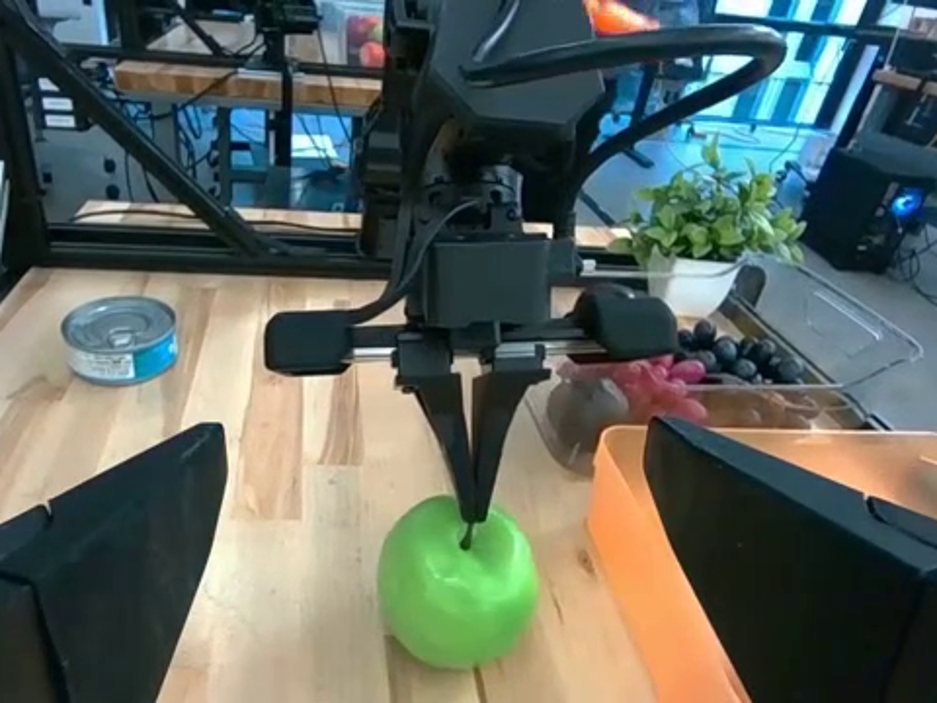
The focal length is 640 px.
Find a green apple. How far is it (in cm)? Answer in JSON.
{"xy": [457, 594], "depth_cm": 28.2}
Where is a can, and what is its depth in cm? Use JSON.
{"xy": [118, 330], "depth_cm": 49.2}
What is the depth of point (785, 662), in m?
0.076
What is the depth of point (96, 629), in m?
0.067
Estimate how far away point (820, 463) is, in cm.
41.8
